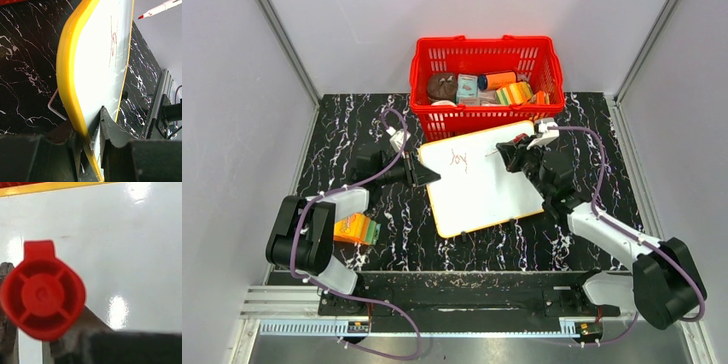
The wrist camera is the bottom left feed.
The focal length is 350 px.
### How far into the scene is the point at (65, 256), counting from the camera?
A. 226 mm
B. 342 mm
A

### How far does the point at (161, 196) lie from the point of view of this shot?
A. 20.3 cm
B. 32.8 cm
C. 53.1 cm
A

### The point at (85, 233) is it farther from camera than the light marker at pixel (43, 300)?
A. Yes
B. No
A

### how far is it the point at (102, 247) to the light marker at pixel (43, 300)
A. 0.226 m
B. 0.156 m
B

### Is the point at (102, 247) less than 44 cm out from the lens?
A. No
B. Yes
B

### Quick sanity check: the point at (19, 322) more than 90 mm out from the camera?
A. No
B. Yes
A

